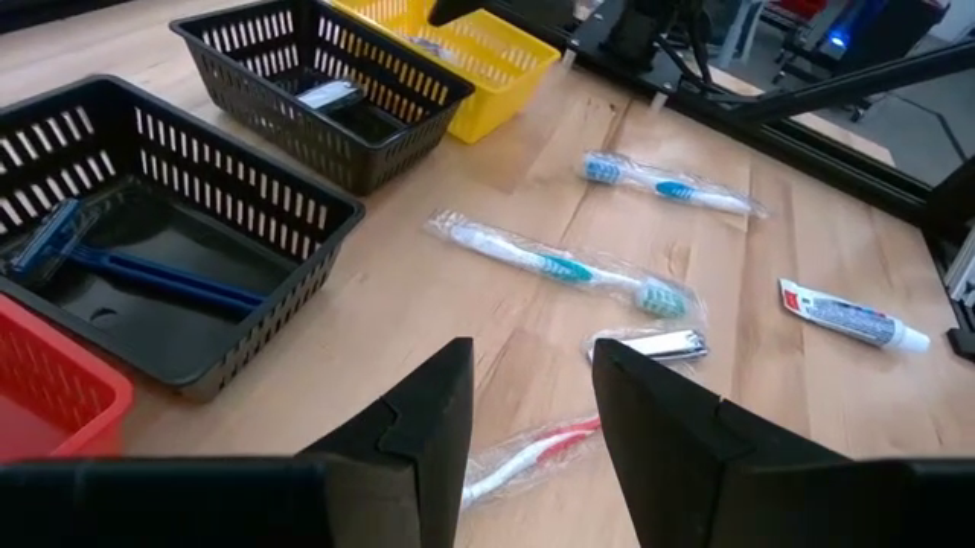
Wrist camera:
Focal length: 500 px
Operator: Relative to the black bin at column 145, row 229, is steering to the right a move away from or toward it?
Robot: away from
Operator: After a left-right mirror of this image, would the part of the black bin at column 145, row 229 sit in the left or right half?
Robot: right
